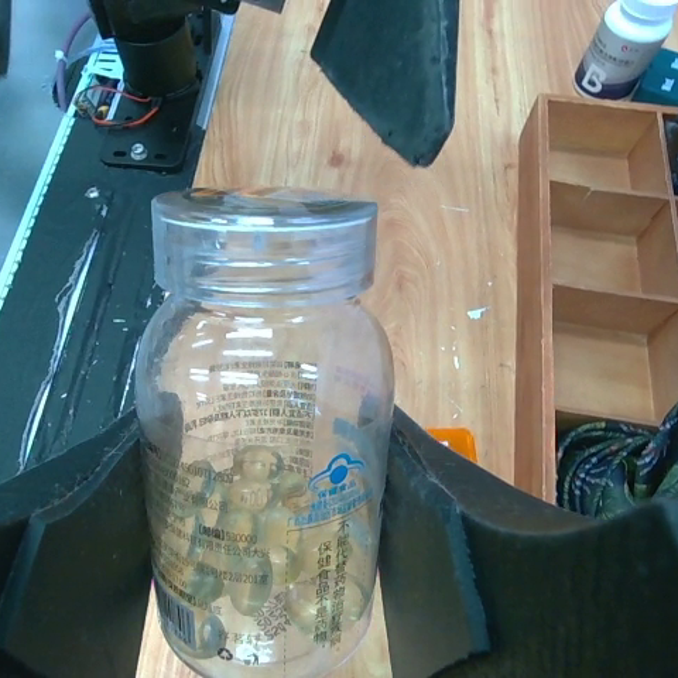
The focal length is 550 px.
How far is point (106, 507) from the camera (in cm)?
9.3
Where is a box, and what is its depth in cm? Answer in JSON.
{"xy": [629, 264], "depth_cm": 40.2}
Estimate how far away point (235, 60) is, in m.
0.51
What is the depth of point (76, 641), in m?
0.08
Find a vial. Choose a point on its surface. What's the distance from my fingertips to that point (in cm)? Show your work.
Where the fingertips would meet: pixel (269, 408), depth ≈ 14.9 cm
Vial: pixel (634, 27), depth ≈ 41.8 cm
Forward = object depth - fingertip depth = 41.8 - 14.9 = 26.9 cm
Right of the fingertips ≈ 26.9 cm
Down from the fingertips ≈ -25.6 cm
Total distance = sqrt(forward^2 + right^2 + down^2) = sqrt(26.9^2 + 26.9^2 + (-25.6)^2) = 45.9 cm
